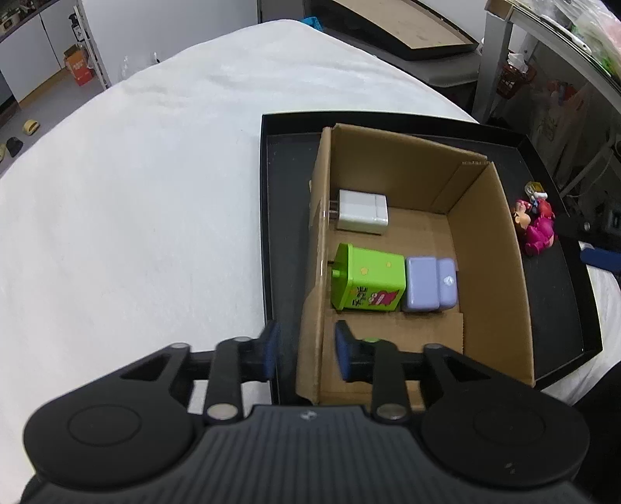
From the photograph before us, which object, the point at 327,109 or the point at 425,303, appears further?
the point at 327,109

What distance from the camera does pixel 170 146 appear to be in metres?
0.325

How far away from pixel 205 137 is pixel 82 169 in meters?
0.203

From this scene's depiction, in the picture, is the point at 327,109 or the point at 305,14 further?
the point at 305,14

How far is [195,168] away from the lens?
0.308 metres

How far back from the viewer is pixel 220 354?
88 mm

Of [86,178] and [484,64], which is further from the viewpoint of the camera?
[484,64]

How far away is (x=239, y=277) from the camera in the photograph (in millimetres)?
253

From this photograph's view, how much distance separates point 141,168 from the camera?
1.015ft

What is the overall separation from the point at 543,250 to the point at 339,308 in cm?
29.2

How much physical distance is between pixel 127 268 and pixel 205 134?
196mm

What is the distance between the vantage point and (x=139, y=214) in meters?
0.280

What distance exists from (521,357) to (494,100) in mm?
700

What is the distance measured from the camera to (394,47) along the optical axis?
0.473 m

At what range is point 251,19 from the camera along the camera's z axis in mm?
1193

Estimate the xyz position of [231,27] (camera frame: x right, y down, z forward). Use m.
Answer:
(-0.411, -1.263, 1.159)

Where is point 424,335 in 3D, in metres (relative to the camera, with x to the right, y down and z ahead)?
(0.098, 0.064, 0.223)

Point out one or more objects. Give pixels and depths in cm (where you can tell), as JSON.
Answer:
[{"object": "black tray", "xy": [559, 310]}, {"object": "white cloth-covered table", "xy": [136, 194], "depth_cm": 29.2}, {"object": "metal shelf", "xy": [564, 43]}, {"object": "green block", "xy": [367, 283], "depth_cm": 20.1}, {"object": "lilac block", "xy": [429, 285], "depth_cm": 21.0}, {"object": "white charger", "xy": [363, 211], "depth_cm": 25.0}]
